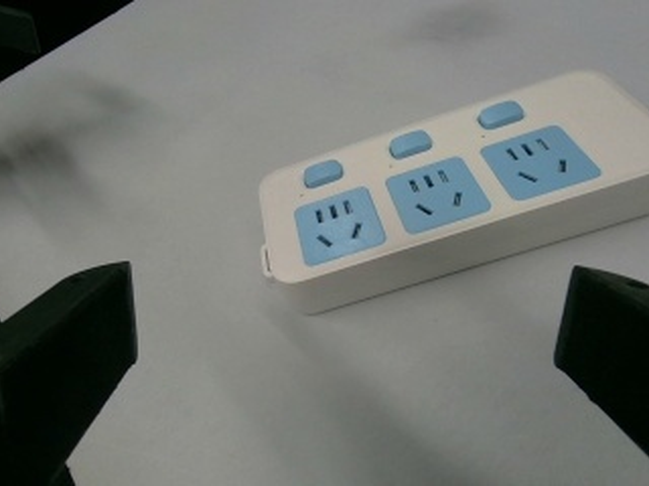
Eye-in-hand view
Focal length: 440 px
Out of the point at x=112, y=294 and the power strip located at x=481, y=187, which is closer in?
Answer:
The point at x=112, y=294.
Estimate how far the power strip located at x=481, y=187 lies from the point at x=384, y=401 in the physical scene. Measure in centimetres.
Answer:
9.2 cm.
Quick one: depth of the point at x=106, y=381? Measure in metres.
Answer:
0.079 m.
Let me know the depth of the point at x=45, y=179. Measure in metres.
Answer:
0.331 m.
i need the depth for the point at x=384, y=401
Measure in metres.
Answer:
0.168 m.
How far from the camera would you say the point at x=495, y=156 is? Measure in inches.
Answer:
7.3 in.
